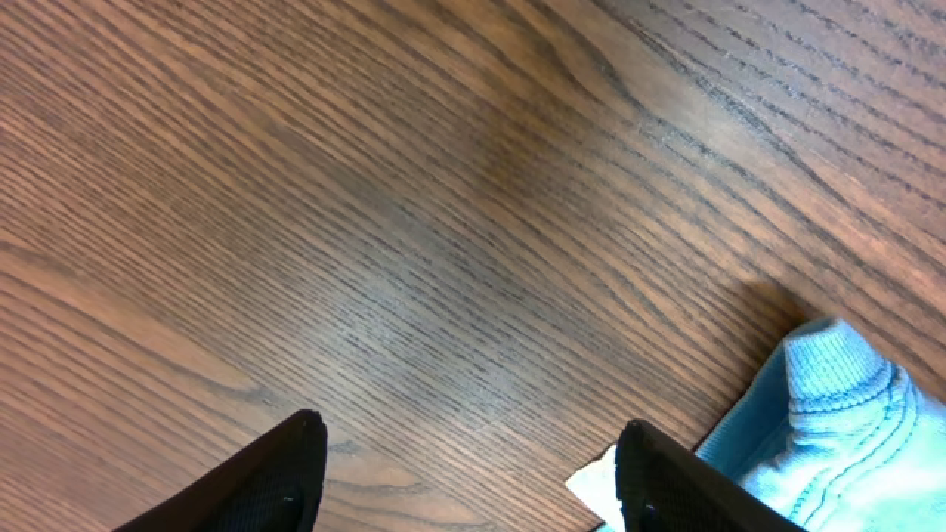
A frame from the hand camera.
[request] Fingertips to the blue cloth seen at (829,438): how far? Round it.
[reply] Approximately 0.10 meters.
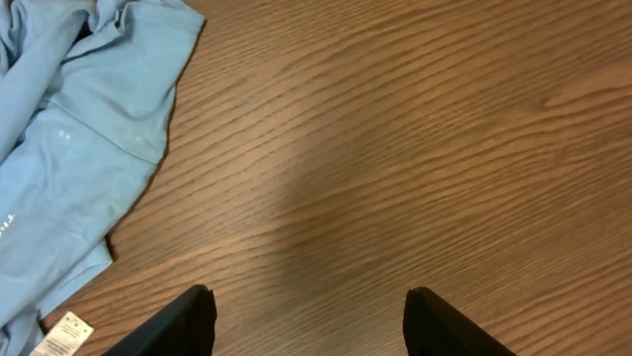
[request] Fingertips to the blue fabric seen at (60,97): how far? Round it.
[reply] Approximately 0.30 meters.
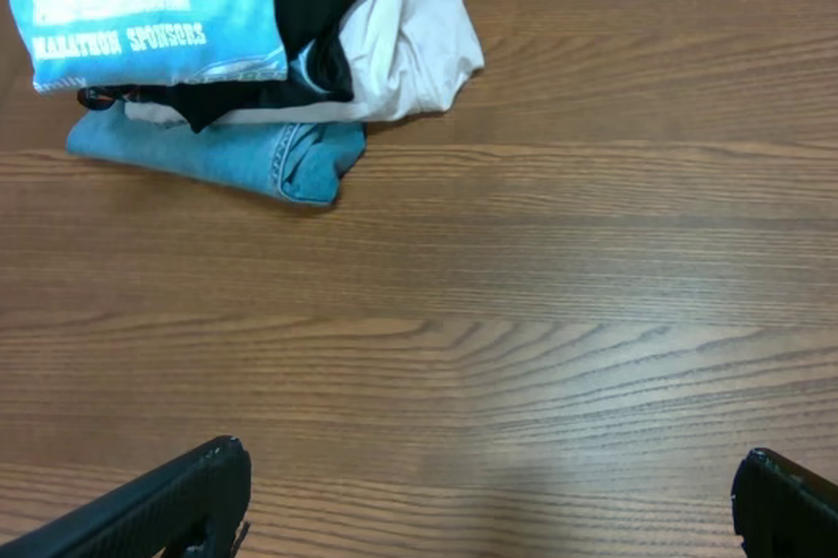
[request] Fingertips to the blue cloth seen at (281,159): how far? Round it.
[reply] Approximately 0.38 meters.
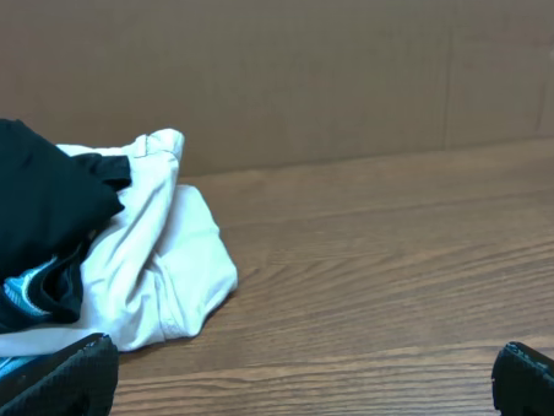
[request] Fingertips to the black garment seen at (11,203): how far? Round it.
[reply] Approximately 0.31 meters.
